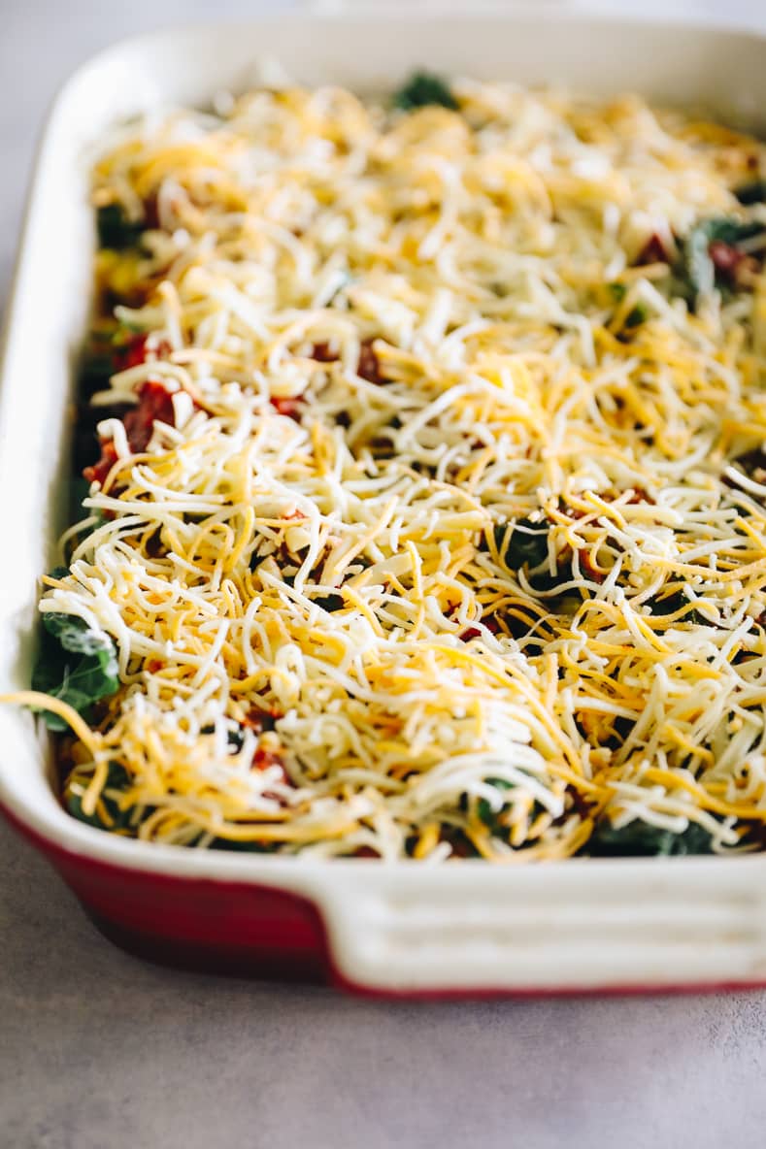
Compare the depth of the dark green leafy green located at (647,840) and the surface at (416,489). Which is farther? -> the surface at (416,489)
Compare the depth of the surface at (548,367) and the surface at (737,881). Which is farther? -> the surface at (548,367)
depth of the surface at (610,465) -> ~26.4 in
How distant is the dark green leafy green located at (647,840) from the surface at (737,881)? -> ~1.8 in
